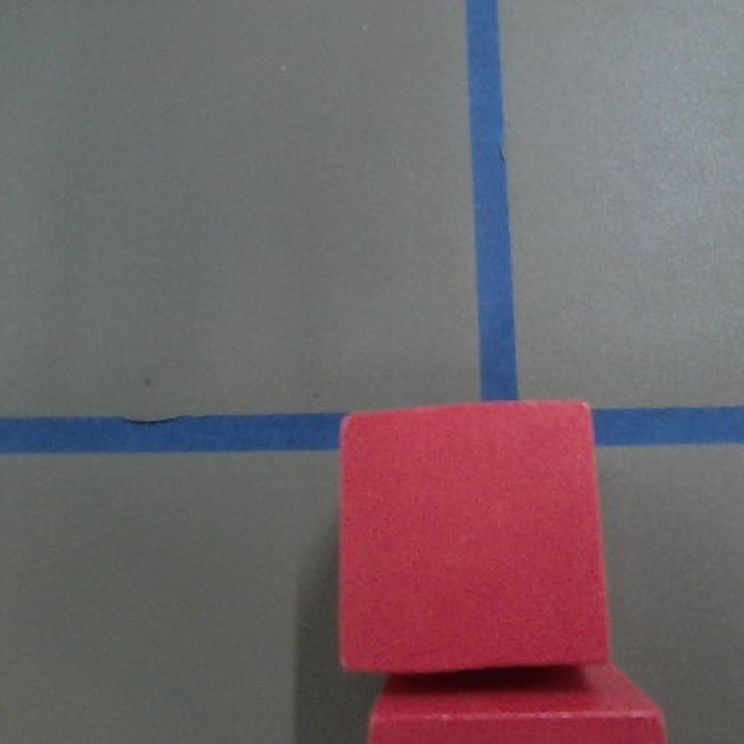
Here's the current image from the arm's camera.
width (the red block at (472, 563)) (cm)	5.0
